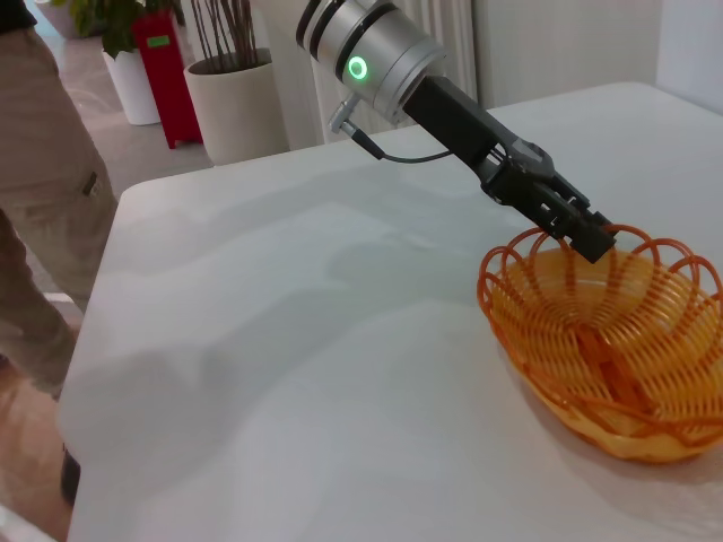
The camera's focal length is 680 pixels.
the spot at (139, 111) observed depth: 312.3 cm.
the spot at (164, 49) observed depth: 276.3 cm.
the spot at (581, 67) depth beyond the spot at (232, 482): 95.9 cm.
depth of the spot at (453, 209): 56.8 cm.
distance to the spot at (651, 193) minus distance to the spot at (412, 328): 11.0 cm.
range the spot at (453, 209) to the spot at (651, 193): 15.3 cm.
